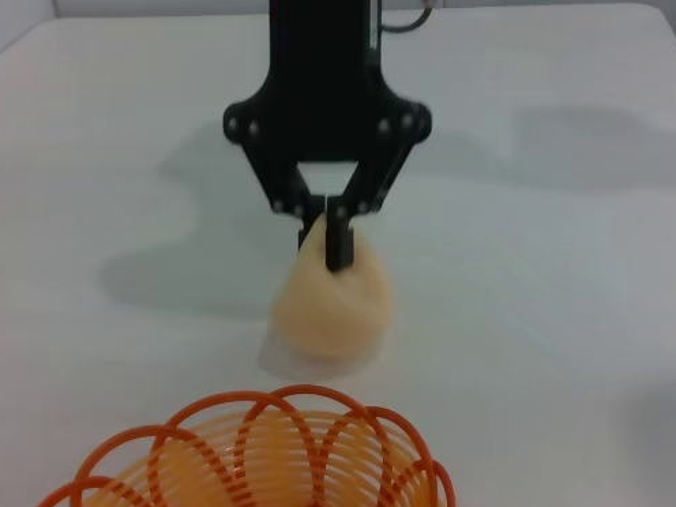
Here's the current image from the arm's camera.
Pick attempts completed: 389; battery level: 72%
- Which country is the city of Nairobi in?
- Nairobi is in Kenya.
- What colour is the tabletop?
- The tabletop is white.
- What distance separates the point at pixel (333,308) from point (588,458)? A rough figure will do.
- 0.12 m
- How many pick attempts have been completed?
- 389 pick attempts have been completed.
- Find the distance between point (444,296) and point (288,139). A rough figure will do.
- 0.13 m
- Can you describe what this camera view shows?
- A black gripper reaches down from the top of the view, with its fingertips at a soft-looking, pale peach item above a plain white surface. Part of an orange basket with a looped rim is visible at the bottom. Soft shadows fall across the surface.
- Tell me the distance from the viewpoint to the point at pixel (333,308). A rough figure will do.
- 0.37 m
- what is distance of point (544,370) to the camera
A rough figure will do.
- 0.37 m
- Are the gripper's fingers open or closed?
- The gripper is mostly closed, with its fingertips close together.
